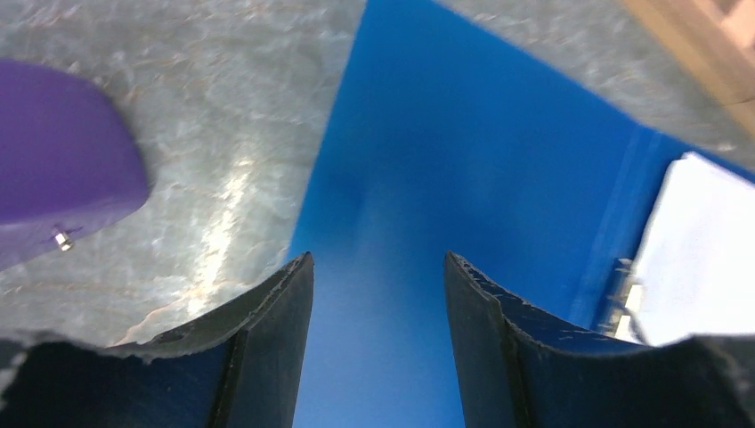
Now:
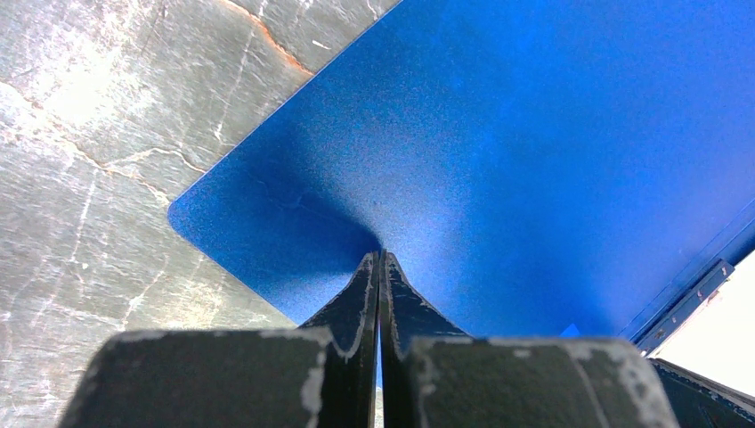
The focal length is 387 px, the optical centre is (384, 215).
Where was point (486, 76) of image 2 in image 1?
[464, 228]
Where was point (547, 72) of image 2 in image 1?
[498, 212]
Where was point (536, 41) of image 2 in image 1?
[485, 202]
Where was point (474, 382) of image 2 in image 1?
on the gripper
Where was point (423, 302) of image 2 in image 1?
on the gripper
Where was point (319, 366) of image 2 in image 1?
on the gripper
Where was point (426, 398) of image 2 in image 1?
on the gripper
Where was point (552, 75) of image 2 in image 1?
[502, 212]
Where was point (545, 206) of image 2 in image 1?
[531, 276]
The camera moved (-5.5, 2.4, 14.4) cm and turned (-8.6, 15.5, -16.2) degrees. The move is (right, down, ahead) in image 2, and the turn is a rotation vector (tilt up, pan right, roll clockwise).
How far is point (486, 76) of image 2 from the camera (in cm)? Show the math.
Same point in image 1: (464, 228)
Lens distortion: small
Corrected for the turn = (464, 228) rotated by (8.6, -15.5, 16.2) degrees = (361, 177)
Disparity in x = 361 − 486 = -125 px
Pixels from centre = 361 − 384 = -23 px
Depth = (focal length × move right − pixels from centre × move ahead) / disparity = (387 × (-5.5) − (-23) × 14.4) / (-125) = (-2128.5 − (-331.2)) / (-125) = -1797.3 / (-125) = 14.4 cm
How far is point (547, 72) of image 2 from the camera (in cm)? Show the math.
Same point in image 1: (498, 212)
Lens distortion: small
Corrected for the turn = (498, 212) rotated by (8.6, -15.5, 16.2) degrees = (396, 172)
Disparity in x = 396 − 547 = -151 px
Pixels from centre = 396 − 384 = 12 px
Depth = (focal length × move right − pixels from centre × move ahead) / disparity = (387 × (-5.5) − 12 × 14.4) / (-151) = (-2128.5 − 172.8) / (-151) = -2301.3 / (-151) = 15.2 cm
